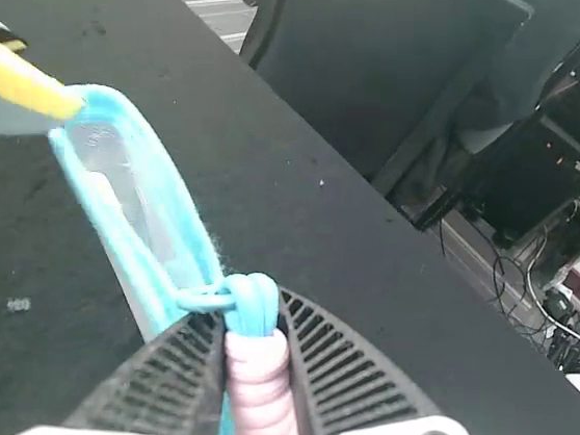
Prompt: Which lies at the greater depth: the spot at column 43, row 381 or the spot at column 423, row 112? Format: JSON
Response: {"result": "spot at column 423, row 112"}

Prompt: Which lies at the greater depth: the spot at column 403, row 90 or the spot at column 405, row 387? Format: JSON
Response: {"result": "spot at column 403, row 90"}

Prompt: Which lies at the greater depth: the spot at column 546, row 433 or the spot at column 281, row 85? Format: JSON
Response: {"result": "spot at column 281, row 85"}

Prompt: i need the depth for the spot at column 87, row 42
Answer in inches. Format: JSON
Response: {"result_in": 20}

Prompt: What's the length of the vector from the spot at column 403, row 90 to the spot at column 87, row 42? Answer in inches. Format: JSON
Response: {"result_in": 18}

